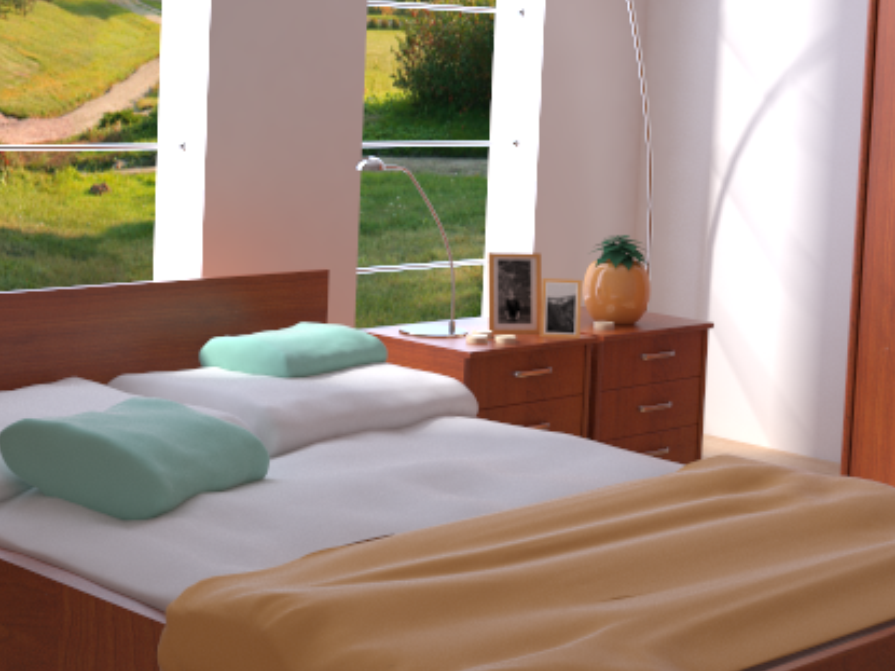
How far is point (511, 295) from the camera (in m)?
4.571
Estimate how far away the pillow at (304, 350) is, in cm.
419.5
